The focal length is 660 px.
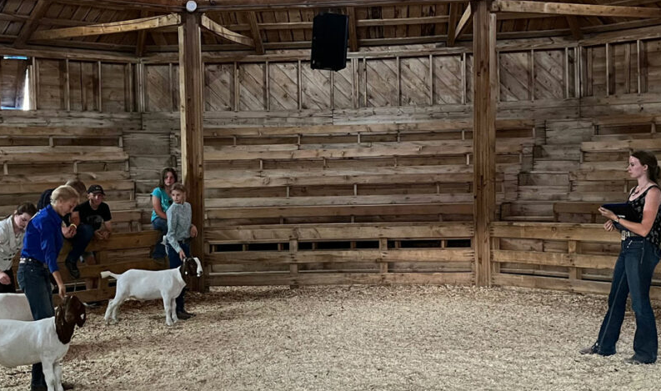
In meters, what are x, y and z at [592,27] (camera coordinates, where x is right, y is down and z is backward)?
(5.68, -3.65, -14.40)

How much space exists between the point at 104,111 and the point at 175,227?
326 inches

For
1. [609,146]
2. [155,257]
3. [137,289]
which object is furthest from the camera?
[609,146]

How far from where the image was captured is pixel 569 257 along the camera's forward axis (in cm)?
885

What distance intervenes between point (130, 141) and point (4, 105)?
2979 mm

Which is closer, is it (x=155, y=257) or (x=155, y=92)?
(x=155, y=257)

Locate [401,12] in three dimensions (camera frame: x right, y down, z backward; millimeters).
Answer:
(1554, -4005, -14526)

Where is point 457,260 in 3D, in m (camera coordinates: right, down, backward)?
(1.86, 0.96, -9.70)

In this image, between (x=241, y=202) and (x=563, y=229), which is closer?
(x=563, y=229)

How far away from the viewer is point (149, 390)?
16.3 feet

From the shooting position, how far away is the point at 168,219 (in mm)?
7793

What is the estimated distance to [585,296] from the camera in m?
8.82

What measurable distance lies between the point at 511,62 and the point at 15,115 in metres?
10.9

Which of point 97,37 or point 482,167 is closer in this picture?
point 482,167

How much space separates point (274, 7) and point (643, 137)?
775 centimetres

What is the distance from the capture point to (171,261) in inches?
314

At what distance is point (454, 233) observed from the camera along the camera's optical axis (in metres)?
9.76

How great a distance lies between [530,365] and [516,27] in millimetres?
10859

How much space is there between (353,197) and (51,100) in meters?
7.20

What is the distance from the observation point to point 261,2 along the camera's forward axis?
9.83 metres

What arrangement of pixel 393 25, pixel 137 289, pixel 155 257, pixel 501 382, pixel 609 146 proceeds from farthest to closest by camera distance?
pixel 393 25
pixel 609 146
pixel 155 257
pixel 137 289
pixel 501 382

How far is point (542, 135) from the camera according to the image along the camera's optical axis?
14.2 metres

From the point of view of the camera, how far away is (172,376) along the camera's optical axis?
5.35 metres
